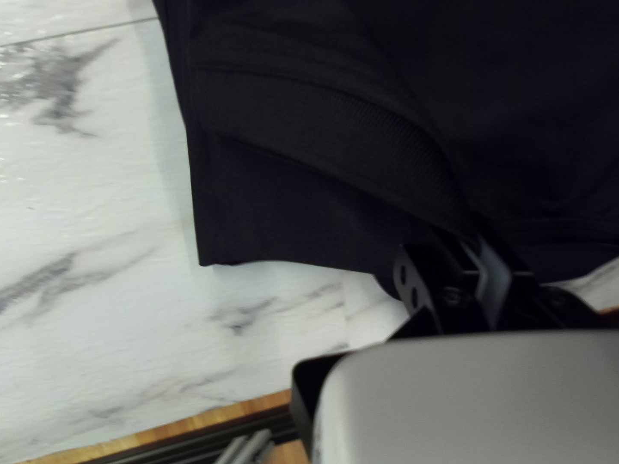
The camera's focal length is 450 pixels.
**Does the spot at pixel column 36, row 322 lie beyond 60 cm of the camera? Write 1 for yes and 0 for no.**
0

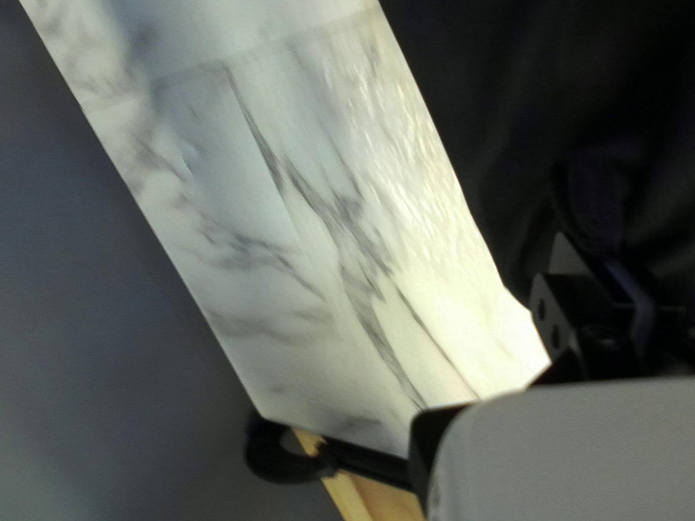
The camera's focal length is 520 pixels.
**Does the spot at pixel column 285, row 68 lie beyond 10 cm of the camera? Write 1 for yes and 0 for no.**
1

